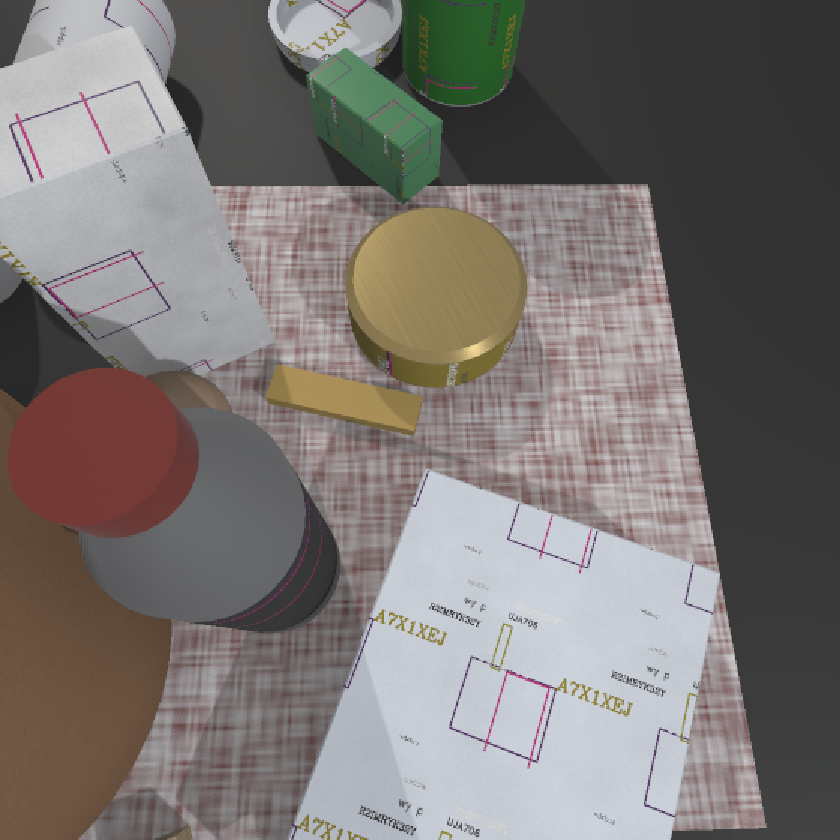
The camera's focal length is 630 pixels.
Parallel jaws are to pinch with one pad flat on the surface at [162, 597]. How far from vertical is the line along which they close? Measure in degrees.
67°
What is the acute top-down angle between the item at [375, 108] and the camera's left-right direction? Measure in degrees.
44°
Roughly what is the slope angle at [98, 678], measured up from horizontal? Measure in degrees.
88°
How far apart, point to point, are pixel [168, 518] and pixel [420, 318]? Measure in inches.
6.9 inches
